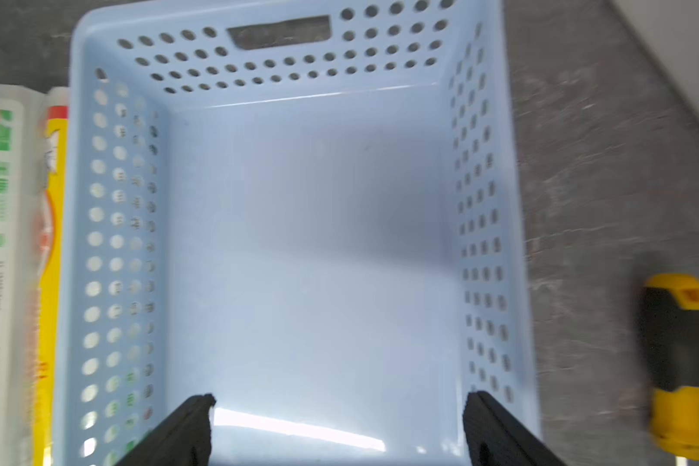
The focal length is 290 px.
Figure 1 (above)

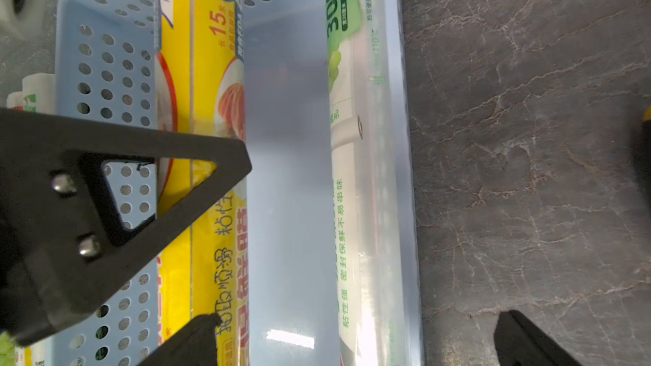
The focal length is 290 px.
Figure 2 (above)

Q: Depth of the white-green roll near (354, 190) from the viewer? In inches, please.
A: 6.7 in
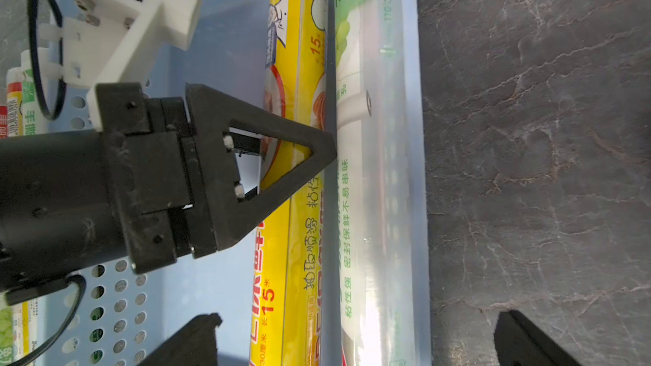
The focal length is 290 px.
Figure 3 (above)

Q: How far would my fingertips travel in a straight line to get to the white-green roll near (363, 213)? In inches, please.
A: 2.7 in
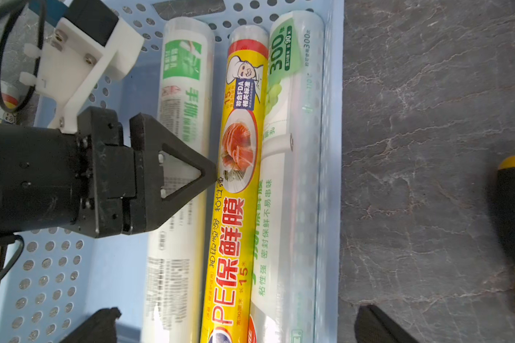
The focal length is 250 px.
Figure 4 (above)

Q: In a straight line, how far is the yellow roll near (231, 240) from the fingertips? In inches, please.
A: 4.2 in
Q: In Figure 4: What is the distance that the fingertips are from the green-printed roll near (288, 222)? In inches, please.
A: 4.0 in
